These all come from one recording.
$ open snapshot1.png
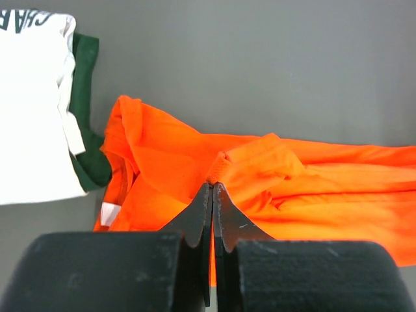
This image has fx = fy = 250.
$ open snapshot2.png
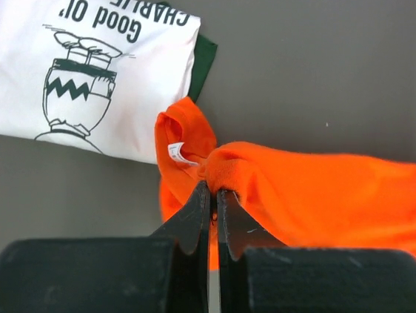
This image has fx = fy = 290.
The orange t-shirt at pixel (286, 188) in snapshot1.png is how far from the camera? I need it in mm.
~372 mm
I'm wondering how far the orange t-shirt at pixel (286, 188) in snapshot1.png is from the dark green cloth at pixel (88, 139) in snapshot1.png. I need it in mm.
~274 mm
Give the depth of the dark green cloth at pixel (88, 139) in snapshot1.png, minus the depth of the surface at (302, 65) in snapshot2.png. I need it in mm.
-178 mm
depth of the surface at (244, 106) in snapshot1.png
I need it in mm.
~382 mm
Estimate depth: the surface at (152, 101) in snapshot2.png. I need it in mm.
~381 mm
